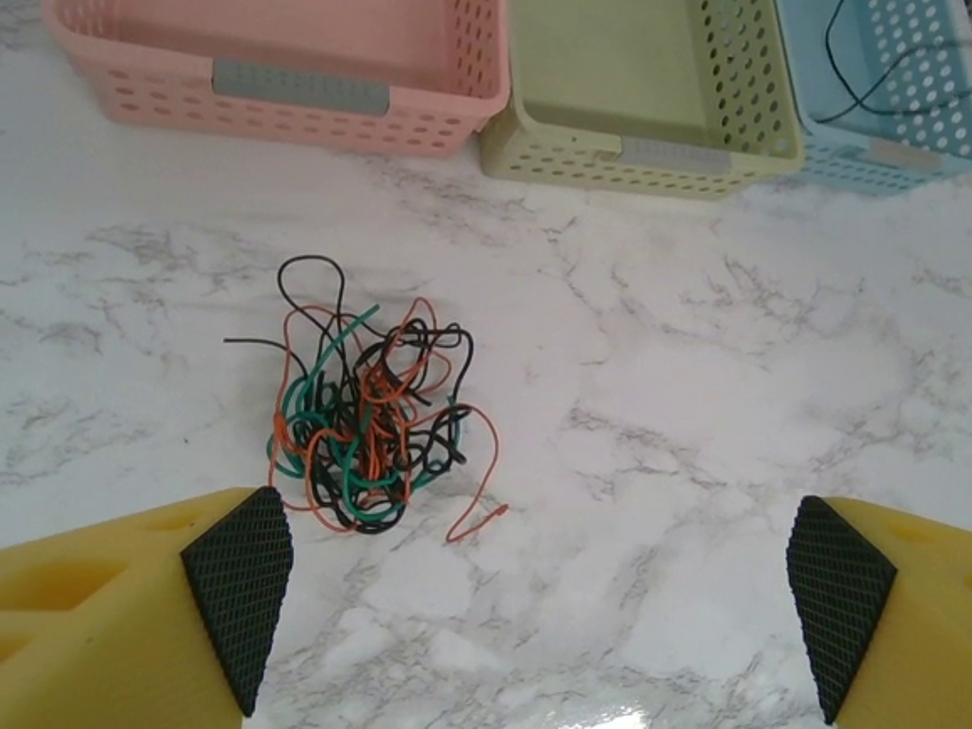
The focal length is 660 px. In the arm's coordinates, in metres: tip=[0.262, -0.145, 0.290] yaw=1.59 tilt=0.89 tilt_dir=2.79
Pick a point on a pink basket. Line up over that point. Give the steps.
Pink basket: at (353, 36)
Going straight down, the gripper lands at: (327, 525)
Gap right in the image ~ -0.014 m, ignoring height (the point only appears right of the landing spot because of the viewpoint)
Gap up in the image ~ 0.294 m
Image right, in the arm's axes = (cos(yaw), sin(yaw)) = (cos(1.59), sin(1.59)) = (-0.019, 1.000)
Image up, in the arm's axes = (-sin(yaw), cos(yaw)) = (-1.000, -0.019)
Move = gap right * image right + gap up * image up = -0.014 * (-0.019, 1.000) + 0.294 * (-1.000, -0.019) = (-0.294, -0.020) m
New position = tip + move = (0.262, -0.145) + (-0.294, -0.020) = (-0.032, -0.165) m
Distance to move = sqrt((-0.294)**2 + (-0.020)**2) = 0.295 m
Lined up to begin with (within 0.02 m)? 0.295 >= 0.02, so no
